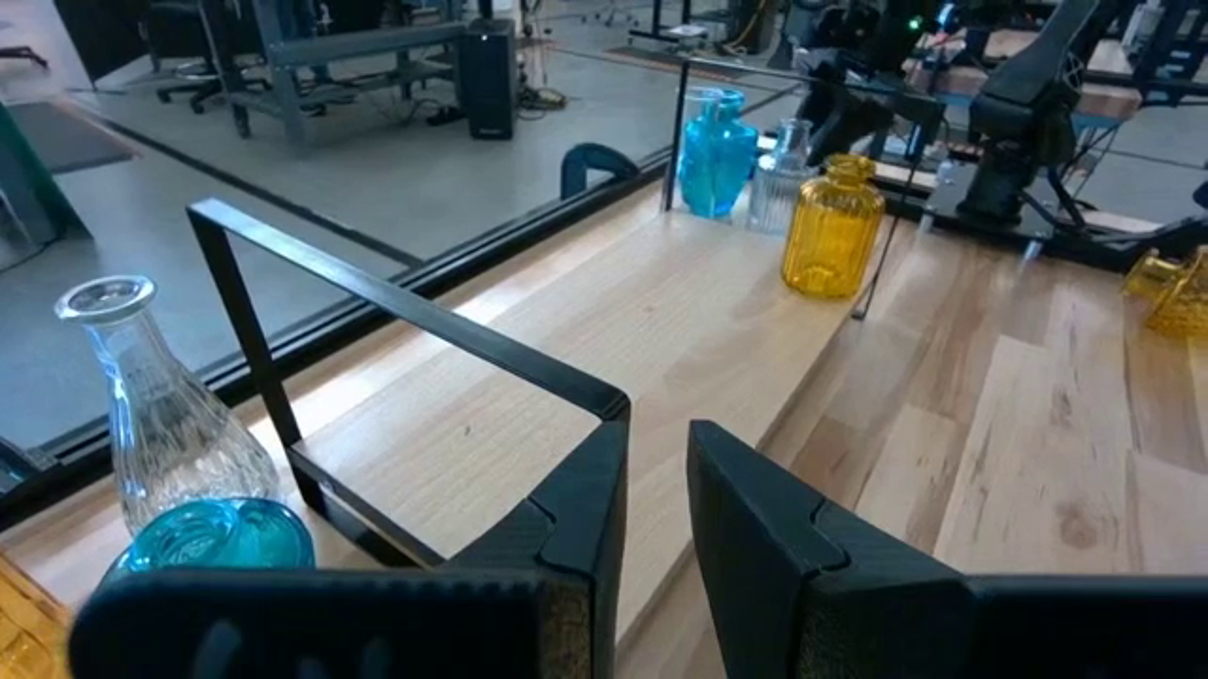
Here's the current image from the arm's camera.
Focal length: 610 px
Q: Tell me whether the blue vase located at (720, 138) has to head closer to the camera or farther from the camera to reach the amber-yellow vase located at (840, 204).
A: Closer
Q: If the robot picked up the amber-yellow vase located at (840, 204), which horizontal direction would it need to carry it to reach the yellow vase located at (1163, 281)?
A: Right
Q: which direction does the blue vase located at (720, 138) need to be dragged to reach the yellow vase located at (1163, 281), right or left?
A: Right
Q: If the blue vase located at (720, 138) were slid to the yellow vase located at (1163, 281), which way would it move in the image, down or up?
A: Down
Q: Does the amber-yellow vase located at (840, 204) measure narrower than 10 cm?
A: Yes
